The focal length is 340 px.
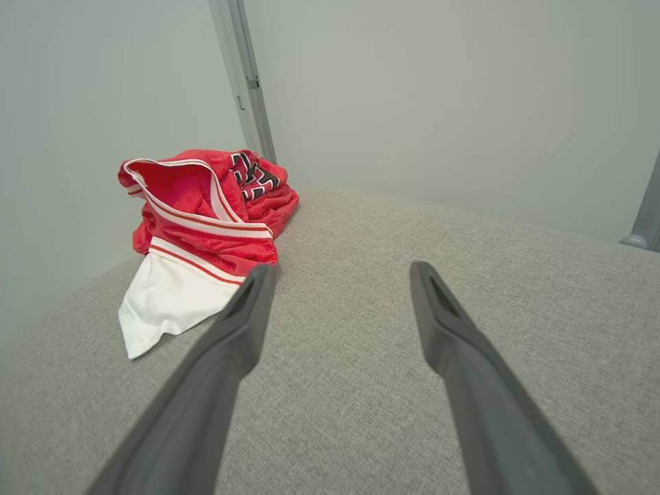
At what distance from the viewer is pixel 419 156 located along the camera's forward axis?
2.542 ft

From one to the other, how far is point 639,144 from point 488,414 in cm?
64.0

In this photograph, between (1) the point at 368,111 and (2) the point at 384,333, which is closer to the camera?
(2) the point at 384,333

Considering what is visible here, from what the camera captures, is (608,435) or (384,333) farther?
(384,333)

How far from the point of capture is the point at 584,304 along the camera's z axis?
255mm

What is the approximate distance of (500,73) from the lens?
588 mm

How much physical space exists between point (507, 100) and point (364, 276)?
48.9 centimetres

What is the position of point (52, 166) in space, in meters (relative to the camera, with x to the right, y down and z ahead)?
(-0.590, -0.174, 0.708)

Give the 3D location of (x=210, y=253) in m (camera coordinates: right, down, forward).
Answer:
(-0.127, 0.006, 0.365)

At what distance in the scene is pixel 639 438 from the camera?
6.70 inches

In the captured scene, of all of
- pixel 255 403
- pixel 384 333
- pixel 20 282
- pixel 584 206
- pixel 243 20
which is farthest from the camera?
pixel 243 20

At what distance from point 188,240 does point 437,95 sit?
57.8 centimetres

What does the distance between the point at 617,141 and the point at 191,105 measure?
0.903 meters

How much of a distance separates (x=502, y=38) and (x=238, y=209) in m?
0.530

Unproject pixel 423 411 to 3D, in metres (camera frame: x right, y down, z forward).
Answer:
(0.056, 0.098, 0.203)

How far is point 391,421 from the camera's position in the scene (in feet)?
0.659

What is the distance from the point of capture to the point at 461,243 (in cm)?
35.1

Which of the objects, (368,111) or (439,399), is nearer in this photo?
(439,399)

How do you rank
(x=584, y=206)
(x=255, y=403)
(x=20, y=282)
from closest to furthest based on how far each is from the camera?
(x=255, y=403) < (x=584, y=206) < (x=20, y=282)

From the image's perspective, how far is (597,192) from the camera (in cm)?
56.3

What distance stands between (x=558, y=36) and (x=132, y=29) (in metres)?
0.841

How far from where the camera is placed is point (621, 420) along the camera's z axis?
179mm

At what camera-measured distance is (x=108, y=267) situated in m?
0.833
